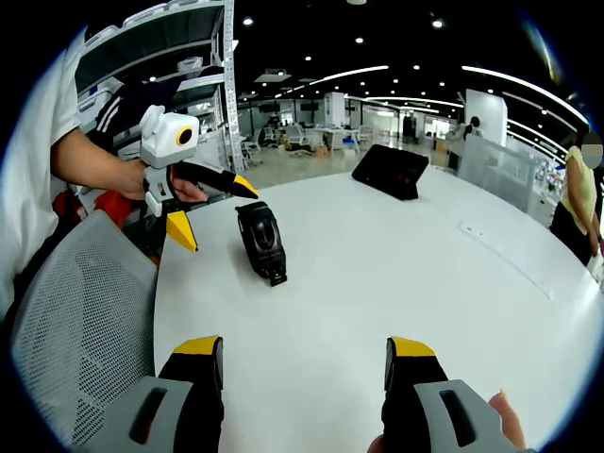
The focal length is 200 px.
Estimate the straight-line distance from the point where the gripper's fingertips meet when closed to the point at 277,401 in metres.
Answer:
0.083

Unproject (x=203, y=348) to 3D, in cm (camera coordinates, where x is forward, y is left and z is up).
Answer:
(8.1, 5.1, -5.5)

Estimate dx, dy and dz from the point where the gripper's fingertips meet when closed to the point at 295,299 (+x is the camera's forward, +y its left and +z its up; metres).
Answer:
(0.106, 0.015, -0.009)

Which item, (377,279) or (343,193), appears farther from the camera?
(343,193)

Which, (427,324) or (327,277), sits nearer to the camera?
(427,324)

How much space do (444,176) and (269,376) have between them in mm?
905

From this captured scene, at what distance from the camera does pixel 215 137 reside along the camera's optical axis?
99.8 cm

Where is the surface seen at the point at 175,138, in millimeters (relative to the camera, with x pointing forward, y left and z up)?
(180, 155, 122)

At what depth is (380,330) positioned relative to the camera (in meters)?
0.187

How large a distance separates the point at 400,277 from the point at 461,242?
18.9cm

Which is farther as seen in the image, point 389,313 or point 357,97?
point 357,97

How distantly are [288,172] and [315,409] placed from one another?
3296 millimetres

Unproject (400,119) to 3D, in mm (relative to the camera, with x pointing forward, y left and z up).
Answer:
(4541, -2777, 3501)

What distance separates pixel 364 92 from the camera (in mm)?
4397

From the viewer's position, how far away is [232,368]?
157mm

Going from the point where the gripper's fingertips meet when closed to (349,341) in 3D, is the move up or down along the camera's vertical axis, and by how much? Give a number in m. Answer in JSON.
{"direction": "down", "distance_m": 0.041}

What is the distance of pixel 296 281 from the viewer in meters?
0.257

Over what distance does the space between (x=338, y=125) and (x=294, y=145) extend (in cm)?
133.5

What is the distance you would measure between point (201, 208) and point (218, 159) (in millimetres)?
769

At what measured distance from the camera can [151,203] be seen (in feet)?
0.550

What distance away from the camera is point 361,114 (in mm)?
4714

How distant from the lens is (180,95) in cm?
65.9

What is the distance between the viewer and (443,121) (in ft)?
12.809

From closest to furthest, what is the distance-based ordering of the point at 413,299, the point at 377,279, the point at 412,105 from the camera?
1. the point at 413,299
2. the point at 377,279
3. the point at 412,105

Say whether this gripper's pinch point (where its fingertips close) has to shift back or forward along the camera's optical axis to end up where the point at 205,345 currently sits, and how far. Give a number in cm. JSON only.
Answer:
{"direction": "back", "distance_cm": 4.2}

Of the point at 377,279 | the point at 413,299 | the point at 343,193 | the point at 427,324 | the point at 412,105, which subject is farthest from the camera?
the point at 412,105

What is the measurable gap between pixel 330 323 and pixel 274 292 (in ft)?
0.268
